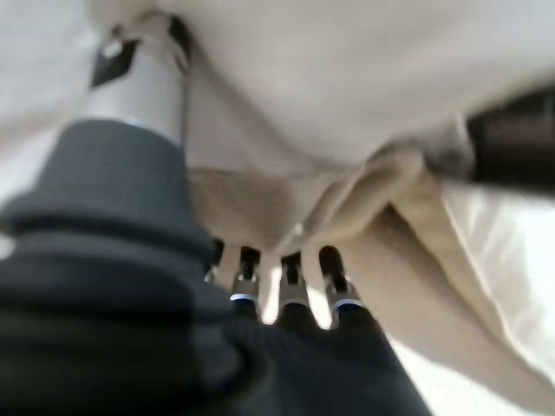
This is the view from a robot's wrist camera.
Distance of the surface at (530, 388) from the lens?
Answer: 10.0 inches
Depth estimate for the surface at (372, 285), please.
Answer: 9.7 inches
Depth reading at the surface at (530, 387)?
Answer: 10.0 inches
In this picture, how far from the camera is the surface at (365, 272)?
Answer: 9.7 inches
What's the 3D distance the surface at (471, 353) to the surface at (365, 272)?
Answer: 4.4 inches
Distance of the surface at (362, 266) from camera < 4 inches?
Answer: no
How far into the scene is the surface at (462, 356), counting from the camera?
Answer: 9.6 inches
